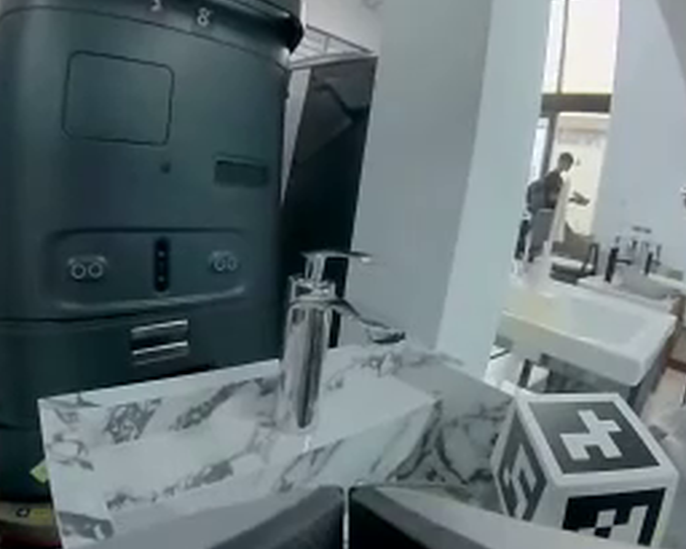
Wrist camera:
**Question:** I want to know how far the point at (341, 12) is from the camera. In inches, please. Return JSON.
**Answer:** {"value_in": 219.2}

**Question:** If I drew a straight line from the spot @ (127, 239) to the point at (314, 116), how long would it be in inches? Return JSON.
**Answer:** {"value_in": 24.2}

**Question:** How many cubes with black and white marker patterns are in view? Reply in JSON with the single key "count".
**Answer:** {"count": 1}

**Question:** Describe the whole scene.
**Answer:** A marble-patterned basin with a shiny metal tap stands in front of a large dark machine-like unit. A cube with black and white markers sits to the right of the basin. Behind it there are more white sinks, and a person is in the background near tall windows.

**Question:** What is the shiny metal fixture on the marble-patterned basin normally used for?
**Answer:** Running water for washing

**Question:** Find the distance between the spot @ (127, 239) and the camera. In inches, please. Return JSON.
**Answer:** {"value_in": 22.5}

